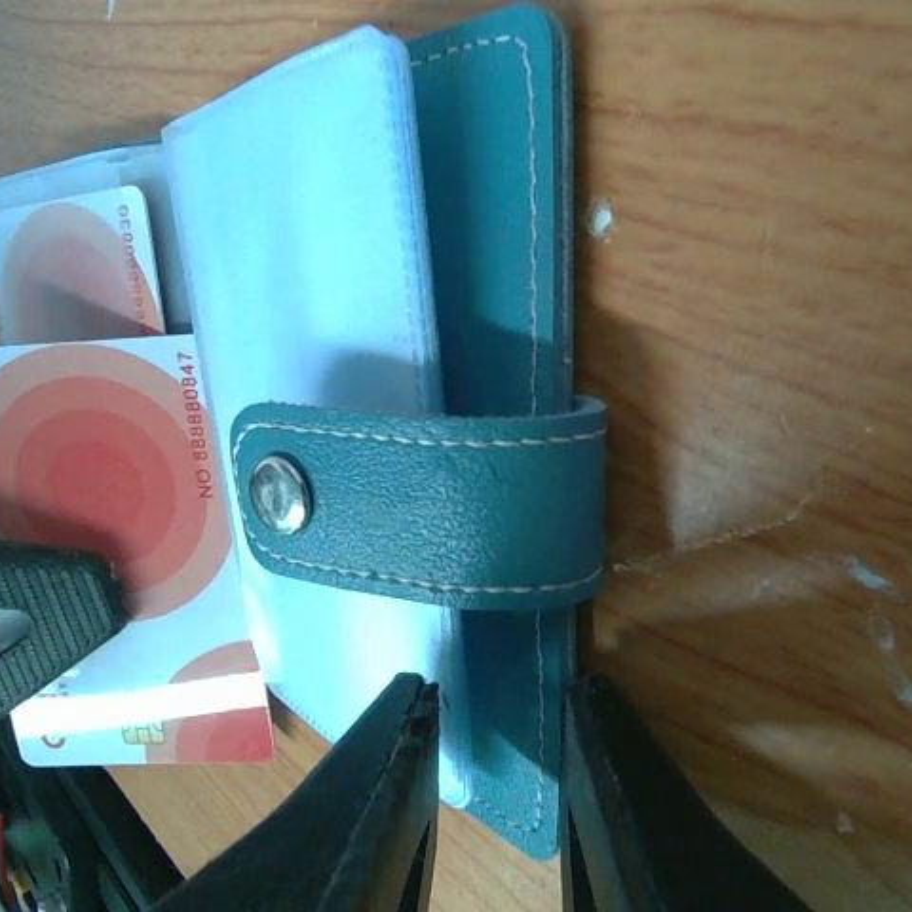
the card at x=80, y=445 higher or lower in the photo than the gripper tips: higher
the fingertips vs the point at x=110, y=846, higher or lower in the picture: higher
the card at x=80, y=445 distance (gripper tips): 9.3 cm
